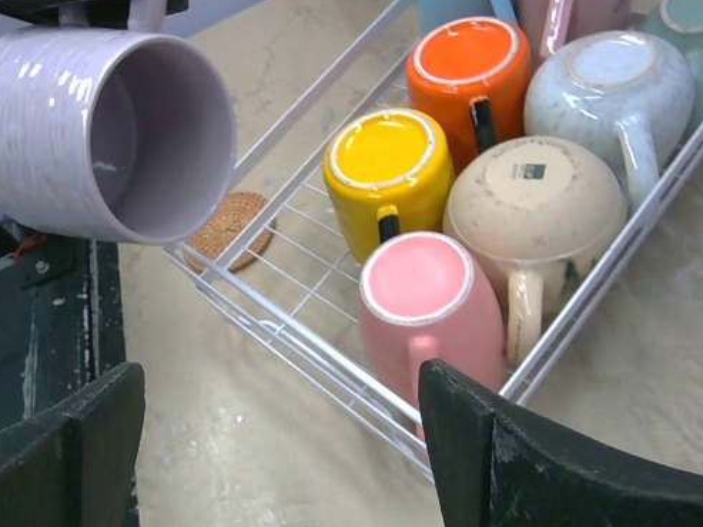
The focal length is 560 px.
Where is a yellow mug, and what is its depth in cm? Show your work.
Pixel: (387, 164)
Edges: (331, 200), (451, 160)
Apparent span = sqrt((451 - 331)^2 + (200 - 160)^2) = 126 px
Physical span ≈ 8.1 cm
Depth = focal length * physical span / apparent span = 560 * 8.1 / 126 = 36.0 cm
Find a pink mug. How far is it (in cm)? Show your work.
Pixel: (571, 0)
Edges: (519, 11), (629, 11)
Apparent span = 629 - 519 = 110 px
Physical span ≈ 7.5 cm
Depth = focal length * physical span / apparent span = 560 * 7.5 / 110 = 38.2 cm
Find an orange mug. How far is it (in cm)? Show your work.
Pixel: (469, 69)
Edges: (426, 113), (529, 52)
Apparent span = sqrt((529 - 426)^2 + (113 - 52)^2) = 120 px
Physical span ≈ 7.6 cm
Depth = focal length * physical span / apparent span = 560 * 7.6 / 120 = 35.5 cm
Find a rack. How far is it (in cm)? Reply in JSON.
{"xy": [311, 295], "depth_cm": 48.4}
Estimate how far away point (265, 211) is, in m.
0.48
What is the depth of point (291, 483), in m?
0.41
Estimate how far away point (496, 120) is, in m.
0.38
